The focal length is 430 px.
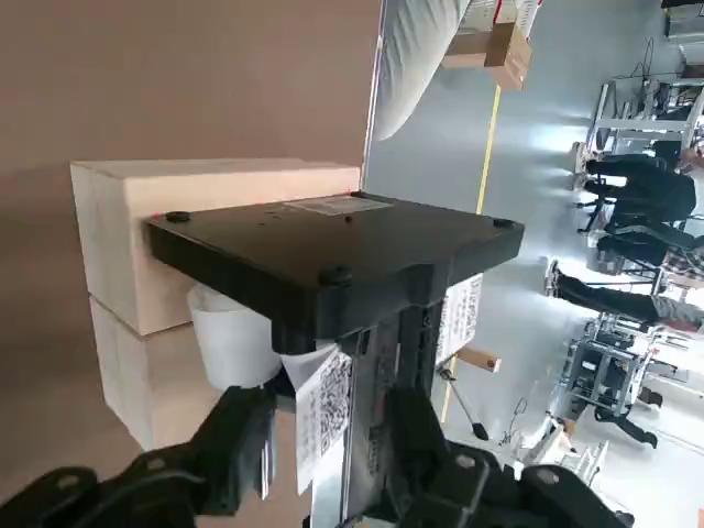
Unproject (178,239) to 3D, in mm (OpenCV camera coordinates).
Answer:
(-92, -15, 220)

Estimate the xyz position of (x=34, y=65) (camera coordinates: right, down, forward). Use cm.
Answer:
(-20.3, -12.9, 26.7)

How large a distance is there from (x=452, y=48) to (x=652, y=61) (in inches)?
174.16

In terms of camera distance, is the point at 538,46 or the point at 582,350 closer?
the point at 538,46

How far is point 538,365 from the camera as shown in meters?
4.376

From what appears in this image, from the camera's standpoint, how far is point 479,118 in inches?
86.79

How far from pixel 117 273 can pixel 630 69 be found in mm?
5333

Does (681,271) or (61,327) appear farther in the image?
(681,271)

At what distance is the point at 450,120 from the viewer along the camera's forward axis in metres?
2.000

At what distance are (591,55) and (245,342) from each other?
397.1cm

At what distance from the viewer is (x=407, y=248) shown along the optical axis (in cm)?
21.5

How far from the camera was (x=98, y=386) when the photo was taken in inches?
13.74

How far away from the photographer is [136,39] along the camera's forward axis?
0.305 m

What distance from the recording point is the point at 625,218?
4040 millimetres

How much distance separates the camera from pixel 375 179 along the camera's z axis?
66.47 inches

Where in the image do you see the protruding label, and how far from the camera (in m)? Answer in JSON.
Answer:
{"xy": [325, 413], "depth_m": 0.193}

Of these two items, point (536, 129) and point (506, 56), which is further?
point (536, 129)

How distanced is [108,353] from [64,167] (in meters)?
0.138
